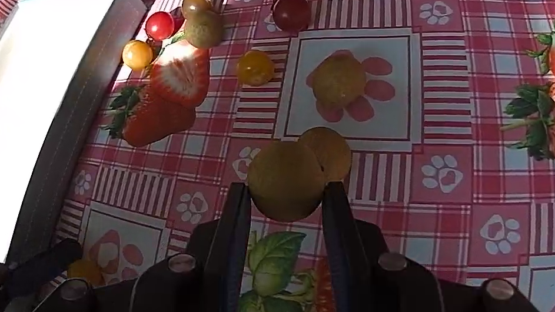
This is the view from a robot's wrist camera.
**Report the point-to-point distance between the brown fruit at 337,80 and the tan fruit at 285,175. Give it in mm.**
About 72 mm

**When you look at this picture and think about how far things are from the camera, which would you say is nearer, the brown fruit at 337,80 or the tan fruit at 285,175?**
The tan fruit

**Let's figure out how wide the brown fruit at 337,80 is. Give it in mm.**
About 28 mm

